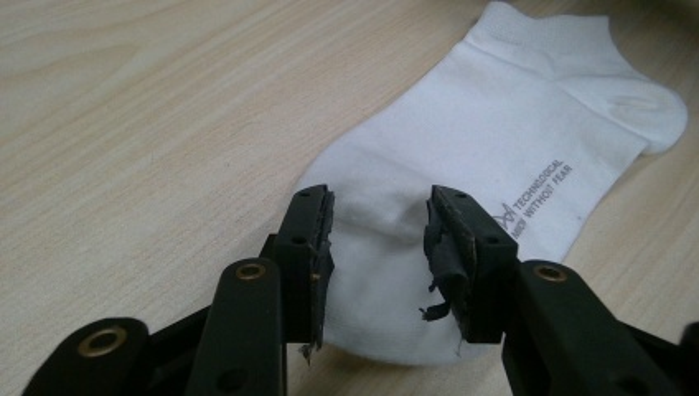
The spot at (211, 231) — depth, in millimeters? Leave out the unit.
113
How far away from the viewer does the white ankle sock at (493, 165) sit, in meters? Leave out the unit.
0.134
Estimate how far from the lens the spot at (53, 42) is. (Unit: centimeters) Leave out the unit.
14.0
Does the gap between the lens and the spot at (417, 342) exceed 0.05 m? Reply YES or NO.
YES
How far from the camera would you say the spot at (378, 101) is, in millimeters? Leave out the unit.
142
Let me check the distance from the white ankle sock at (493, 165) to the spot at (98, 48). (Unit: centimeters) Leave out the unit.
16.1
